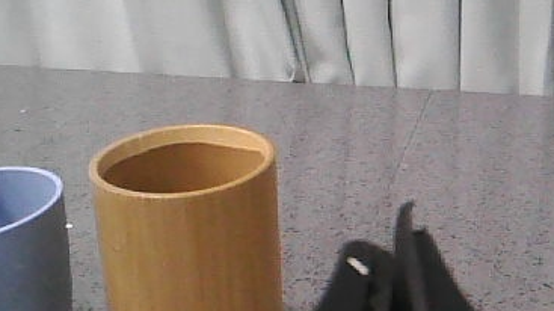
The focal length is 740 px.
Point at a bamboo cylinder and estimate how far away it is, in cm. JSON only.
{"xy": [184, 195], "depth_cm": 31.5}
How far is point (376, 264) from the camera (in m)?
0.103
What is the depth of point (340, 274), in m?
0.101
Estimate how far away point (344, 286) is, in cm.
9.6
